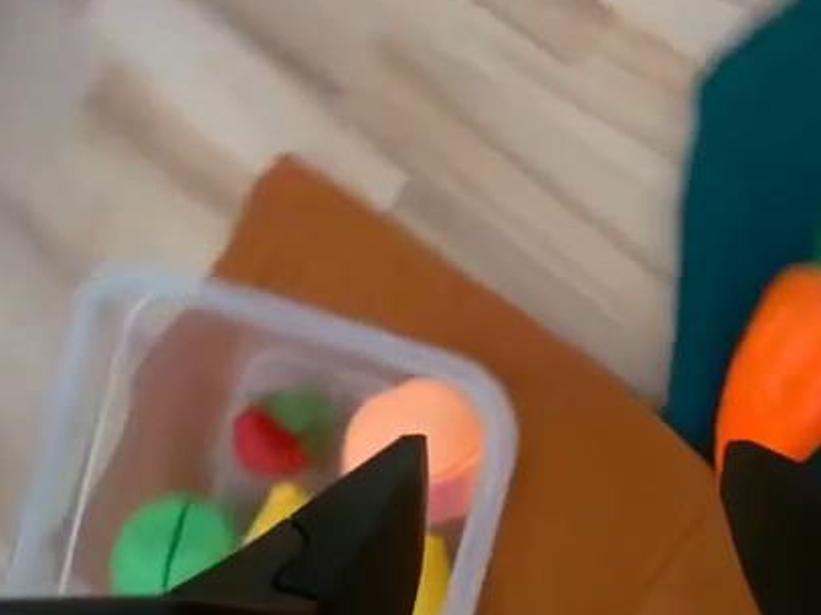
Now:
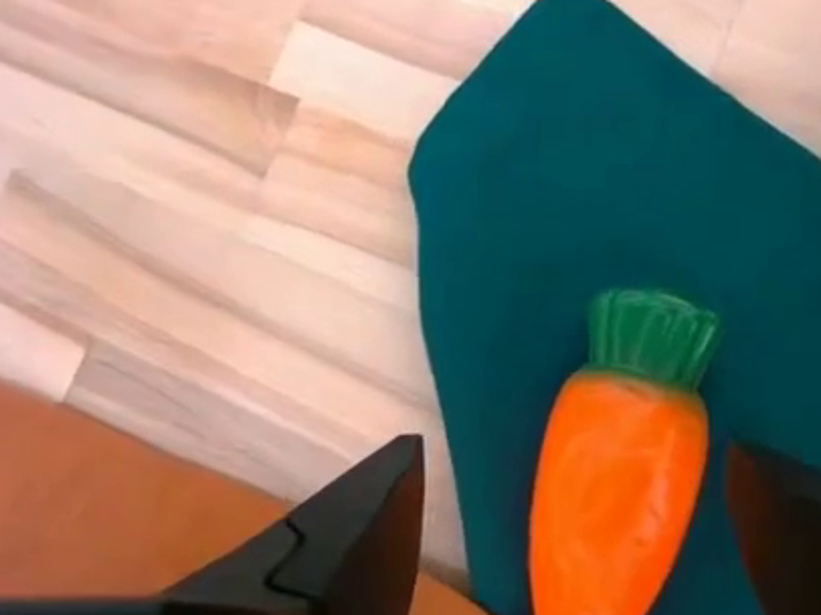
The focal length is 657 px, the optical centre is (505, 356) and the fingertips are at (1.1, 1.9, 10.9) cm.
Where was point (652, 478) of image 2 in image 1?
out of view
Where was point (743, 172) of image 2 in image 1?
out of view
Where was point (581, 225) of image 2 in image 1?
out of view
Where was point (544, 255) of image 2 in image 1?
[794, 173]
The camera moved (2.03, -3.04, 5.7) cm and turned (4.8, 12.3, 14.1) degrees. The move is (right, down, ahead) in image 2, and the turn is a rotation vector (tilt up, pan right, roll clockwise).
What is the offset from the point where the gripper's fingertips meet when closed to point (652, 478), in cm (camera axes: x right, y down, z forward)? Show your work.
Same point in image 1: out of view, so can't triangulate
Depth by eye ≈ 14.6 cm
Right of the camera = (x − centre x) × depth ÷ focal length = (652 − 505) × 14.6 ÷ 657 = 3.3 cm
Down from the camera = (y − centre y) × depth ÷ focal length = (478 − 356) × 14.6 ÷ 657 = 2.7 cm
From the fingertips = (right, down, depth) − fingertips = (3.3, 2.7, 14.6) − (1.1, 1.9, 10.9) = (2.2, 0.8, 3.7) cm
Would the fingertips close on that exact spot? no
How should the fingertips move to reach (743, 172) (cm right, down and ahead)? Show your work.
Same point in image 1: out of view, so can't triangulate
Depth by eye ≈ 17.7 cm
Right of the camera = (x − centre x) × depth ÷ focal length = (743 − 505) × 17.7 ÷ 657 = 6.4 cm
Down from the camera = (y − centre y) × depth ÷ focal length = (172 − 356) × 17.7 ÷ 657 = -5.0 cm
From the fingertips = (right, down, depth) − fingertips = (6.4, -5.0, 17.7) − (1.1, 1.9, 10.9) = (5.3, -6.9, 6.8) cm
Would the fingertips close on that exact spot? no
